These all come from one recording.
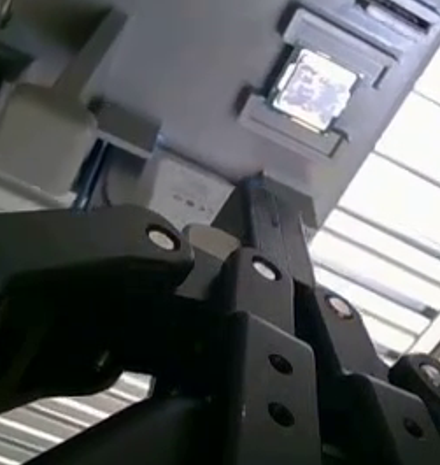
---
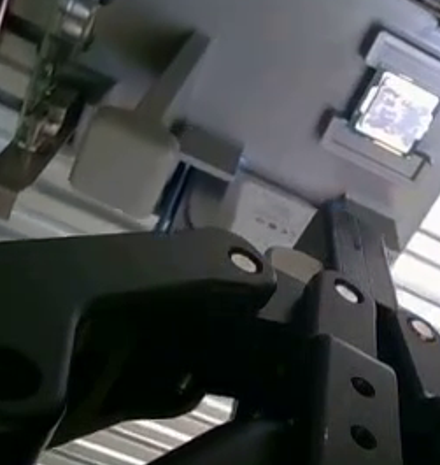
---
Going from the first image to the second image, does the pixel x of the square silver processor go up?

yes

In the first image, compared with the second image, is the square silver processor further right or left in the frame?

left

